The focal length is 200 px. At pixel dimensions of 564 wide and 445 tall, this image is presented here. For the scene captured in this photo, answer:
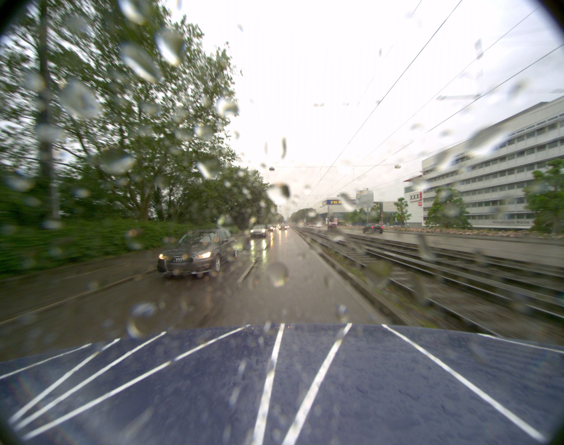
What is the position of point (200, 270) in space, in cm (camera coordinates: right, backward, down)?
(-229, -551, 128)

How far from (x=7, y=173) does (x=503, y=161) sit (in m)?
75.1

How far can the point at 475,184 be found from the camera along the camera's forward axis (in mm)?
54184

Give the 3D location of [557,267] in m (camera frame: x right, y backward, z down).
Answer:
(9.68, -6.98, 1.50)

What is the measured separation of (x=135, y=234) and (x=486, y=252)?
18.7 m

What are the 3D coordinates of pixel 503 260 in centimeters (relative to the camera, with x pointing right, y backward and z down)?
(838, -754, 136)

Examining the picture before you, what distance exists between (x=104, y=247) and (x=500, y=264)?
16.3m

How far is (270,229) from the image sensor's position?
37.0 m

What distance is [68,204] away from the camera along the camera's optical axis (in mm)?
9953

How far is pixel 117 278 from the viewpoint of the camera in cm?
607

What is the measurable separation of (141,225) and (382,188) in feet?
130

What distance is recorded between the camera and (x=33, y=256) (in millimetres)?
6339

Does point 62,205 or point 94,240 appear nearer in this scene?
point 94,240

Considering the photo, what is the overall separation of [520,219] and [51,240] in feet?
233

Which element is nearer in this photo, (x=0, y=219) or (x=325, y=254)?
(x=0, y=219)

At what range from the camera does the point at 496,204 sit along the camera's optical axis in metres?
49.0

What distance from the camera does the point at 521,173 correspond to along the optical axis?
43488mm

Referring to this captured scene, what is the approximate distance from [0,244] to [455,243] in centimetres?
2310

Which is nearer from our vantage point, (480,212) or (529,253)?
(529,253)

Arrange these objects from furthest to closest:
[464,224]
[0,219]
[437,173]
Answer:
[437,173]
[464,224]
[0,219]

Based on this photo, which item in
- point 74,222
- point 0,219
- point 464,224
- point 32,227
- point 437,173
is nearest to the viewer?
point 0,219

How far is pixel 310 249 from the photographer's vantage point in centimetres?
1154

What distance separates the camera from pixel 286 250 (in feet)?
37.8
